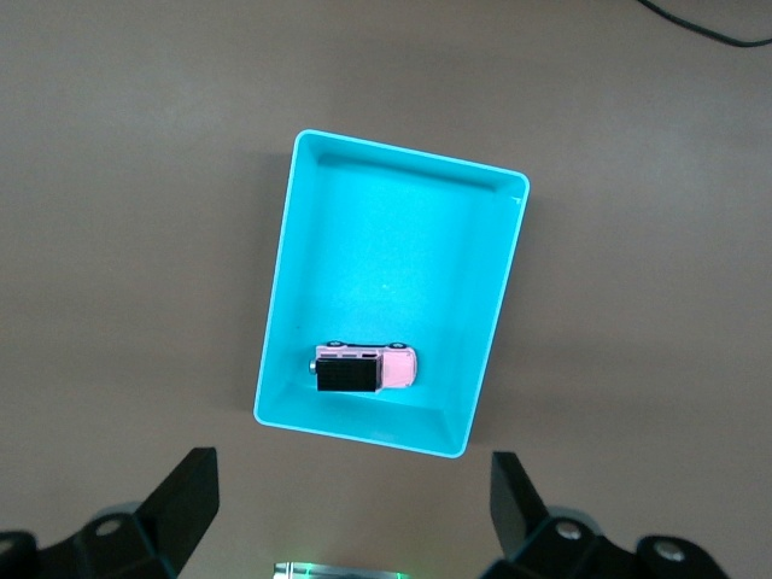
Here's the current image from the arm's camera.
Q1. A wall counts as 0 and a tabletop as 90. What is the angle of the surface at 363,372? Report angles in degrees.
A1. 88°

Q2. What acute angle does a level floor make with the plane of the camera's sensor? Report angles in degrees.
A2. 9°

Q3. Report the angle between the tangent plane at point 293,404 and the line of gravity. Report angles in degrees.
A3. 8°

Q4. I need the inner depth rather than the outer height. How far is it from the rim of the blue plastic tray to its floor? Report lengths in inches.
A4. 3.9 in

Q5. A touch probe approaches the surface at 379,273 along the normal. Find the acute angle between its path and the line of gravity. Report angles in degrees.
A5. 0°

